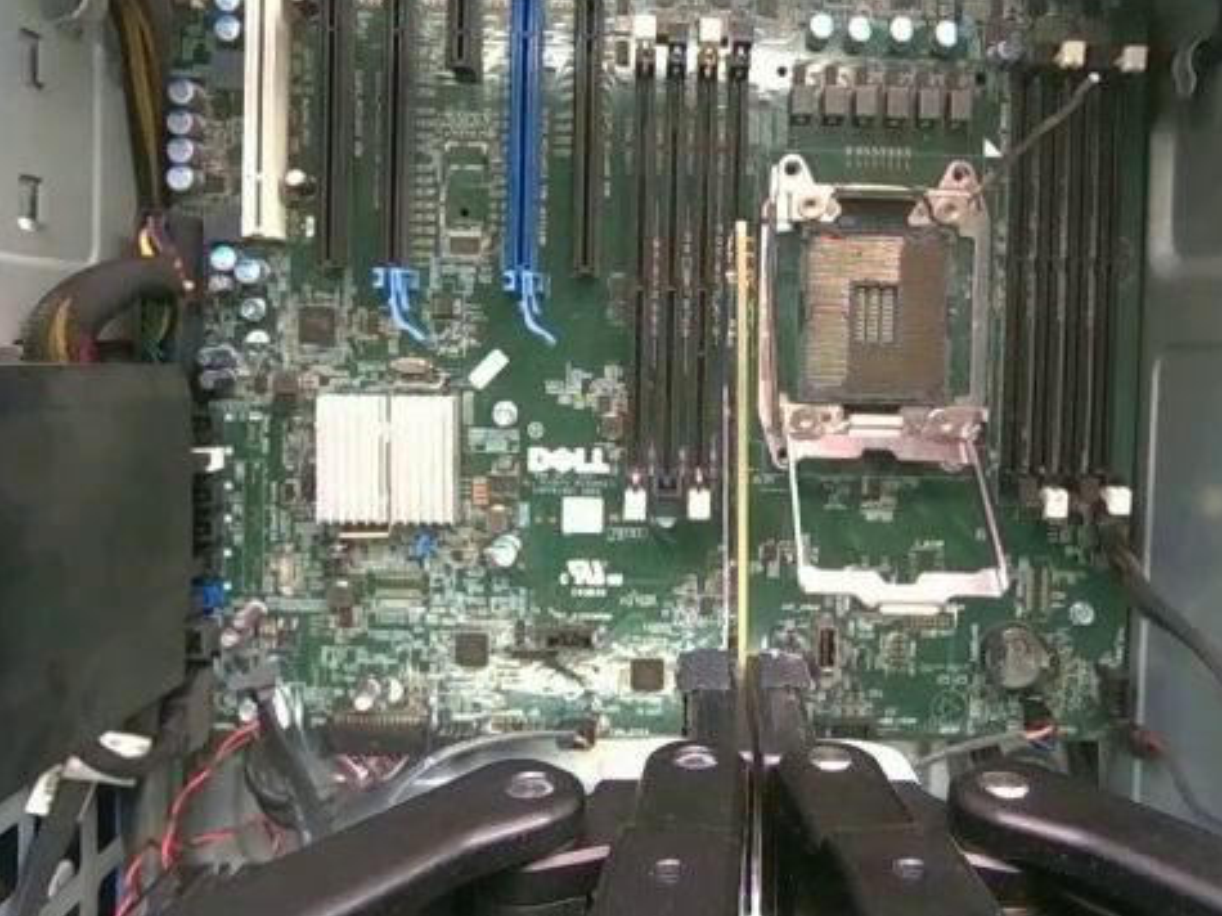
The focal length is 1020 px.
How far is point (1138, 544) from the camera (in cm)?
34.2
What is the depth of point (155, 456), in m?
0.29
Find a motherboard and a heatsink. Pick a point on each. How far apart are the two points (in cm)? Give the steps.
Motherboard: at (672, 217), depth ≈ 33.4 cm
Heatsink: at (384, 448), depth ≈ 32.9 cm
Difference in the image plane ≈ 12.0 cm
Depth difference = 33.4 − 32.9 = 0.5 cm
Straight-line distance = √(difference in the image plane² + depth difference²) = √(12.0² + 0.5²) = 12.0 cm
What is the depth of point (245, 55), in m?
0.32
